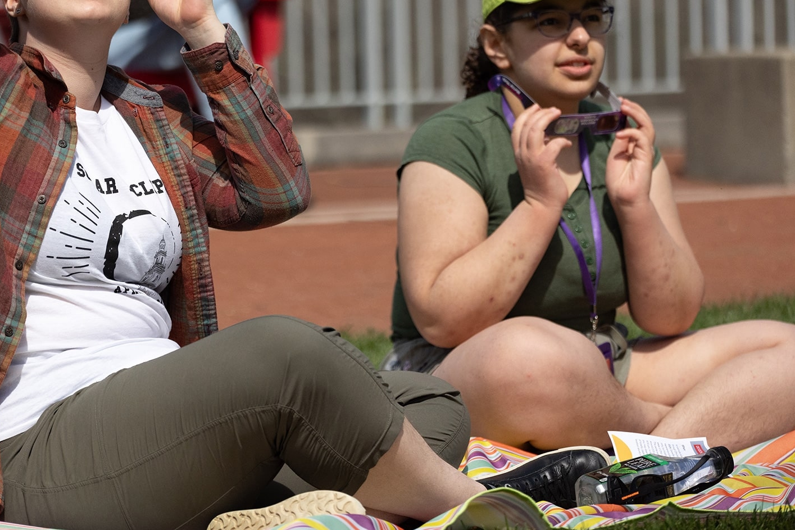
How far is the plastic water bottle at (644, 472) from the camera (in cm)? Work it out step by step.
Opposite edges: (575, 493), (733, 461)
Actual span ≈ 35.3 cm
Span in pixels = √((733 − 575)² + (493 − 461)²) = 161 px
Focal length ≈ 2630 px
Distance from the camera = focal length × actual span ÷ span in pixels = 2630 × 35.3 ÷ 161 = 576.6 cm
